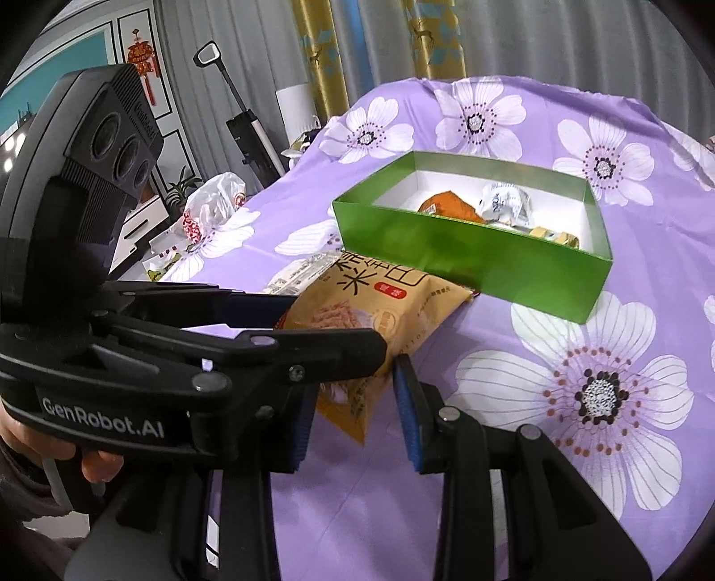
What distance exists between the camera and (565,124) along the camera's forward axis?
0.358 metres

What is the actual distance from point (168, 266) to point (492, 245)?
0.846 m

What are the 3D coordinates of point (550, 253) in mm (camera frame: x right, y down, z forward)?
(144, -29, 169)

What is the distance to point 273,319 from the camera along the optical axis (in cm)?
14.1

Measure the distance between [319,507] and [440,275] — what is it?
22.0 centimetres

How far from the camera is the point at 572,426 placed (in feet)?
0.411

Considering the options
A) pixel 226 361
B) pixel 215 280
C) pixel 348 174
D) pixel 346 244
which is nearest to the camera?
pixel 226 361

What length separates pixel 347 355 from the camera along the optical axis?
0.090m

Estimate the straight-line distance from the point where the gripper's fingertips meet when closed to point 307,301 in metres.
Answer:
0.042

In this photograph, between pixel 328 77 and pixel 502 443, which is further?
pixel 328 77

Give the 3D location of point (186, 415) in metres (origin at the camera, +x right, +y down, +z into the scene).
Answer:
(-0.033, 0.023, 0.041)

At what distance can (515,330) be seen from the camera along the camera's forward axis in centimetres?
20.0

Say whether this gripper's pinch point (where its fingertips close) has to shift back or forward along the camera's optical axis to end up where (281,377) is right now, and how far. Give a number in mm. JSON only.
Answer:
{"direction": "back", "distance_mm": 58}

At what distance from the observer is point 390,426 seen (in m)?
0.162

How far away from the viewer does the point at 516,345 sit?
0.618 feet

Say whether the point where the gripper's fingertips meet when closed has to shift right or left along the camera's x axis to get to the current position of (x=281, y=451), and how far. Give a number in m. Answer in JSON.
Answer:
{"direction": "left", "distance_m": 0.022}

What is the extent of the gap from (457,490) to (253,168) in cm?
156.2

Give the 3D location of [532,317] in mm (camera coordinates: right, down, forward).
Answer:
(151, 22, 204)

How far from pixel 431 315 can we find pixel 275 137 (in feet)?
5.363

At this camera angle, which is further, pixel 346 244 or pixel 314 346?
pixel 346 244

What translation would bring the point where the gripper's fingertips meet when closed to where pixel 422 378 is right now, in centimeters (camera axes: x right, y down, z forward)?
(4.4, 2.5, 5.8)

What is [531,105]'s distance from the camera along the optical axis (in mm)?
390

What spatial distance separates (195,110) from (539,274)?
2.392 meters

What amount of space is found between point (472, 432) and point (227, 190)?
0.908 m

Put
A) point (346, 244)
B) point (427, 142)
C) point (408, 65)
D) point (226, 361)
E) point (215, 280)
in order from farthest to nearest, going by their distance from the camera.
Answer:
point (408, 65)
point (427, 142)
point (215, 280)
point (346, 244)
point (226, 361)

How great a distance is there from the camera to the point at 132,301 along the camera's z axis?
0.290ft

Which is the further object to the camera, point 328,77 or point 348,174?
point 328,77
